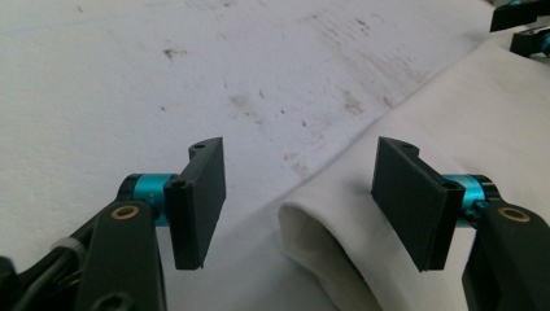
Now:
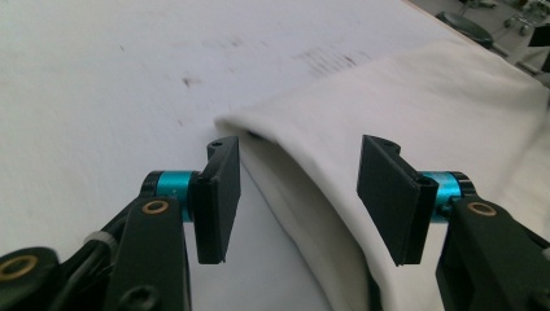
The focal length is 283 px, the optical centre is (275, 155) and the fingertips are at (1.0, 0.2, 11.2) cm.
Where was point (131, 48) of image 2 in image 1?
[93, 9]
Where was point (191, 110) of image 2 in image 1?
[176, 91]
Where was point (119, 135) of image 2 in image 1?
[81, 128]
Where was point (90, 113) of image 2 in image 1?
[37, 98]
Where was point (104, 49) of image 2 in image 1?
[55, 11]
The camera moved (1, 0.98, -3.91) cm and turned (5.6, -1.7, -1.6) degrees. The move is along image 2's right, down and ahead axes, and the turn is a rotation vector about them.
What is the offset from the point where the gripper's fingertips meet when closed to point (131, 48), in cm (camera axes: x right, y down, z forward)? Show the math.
In image 1: (93, 9)
Lens distortion: small
Corrected for the turn = (93, 9) rotated by (-5.6, 1.7, 1.6) degrees = (116, 40)
Disparity in x = 116 − 131 = -15 px
Pixels from centre = 116 − 275 = -159 px
Depth = (focal length × move right − pixels from centre × move ahead) ÷ disparity = (283 × 1 − (-159) × (-3.91)) ÷ (-15) = (283 − 621.69) ÷ (-15) = -338.69 ÷ (-15) = 22.6 cm
Right of the camera ≈ -11.6 cm
Down from the camera ≈ -8.7 cm
Offset = (right, down, depth) − fingertips = (-11.6, -8.7, 22.6) − (1.0, 0.2, 11.2) = (-12.6, -8.9, 11.4) cm
Would the fingertips close on that exact spot? no
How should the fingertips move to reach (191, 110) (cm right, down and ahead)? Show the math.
In image 1: (176, 91)
Lens distortion: small
Corrected for the turn = (176, 91) rotated by (-5.6, 1.7, 1.6) degrees = (188, 117)
Disparity in y = 117 − 110 = 7 px, too small to triangulate
Depth ≈ 19.1 cm
Right of the camera = (x − centre x) × depth ÷ focal length = (191 − 275) × 19.1 ÷ 283 = -5.7 cm
Down from the camera = (y − centre y) × depth ÷ focal length = (110 − 155) × 19.1 ÷ 283 = -3.0 cm
Offset = (right, down, depth) − fingertips = (-5.7, -3.0, 19.1) − (1.0, 0.2, 11.2) = (-6.7, -3.2, 7.9) cm
Would the fingertips close on that exact spot? no
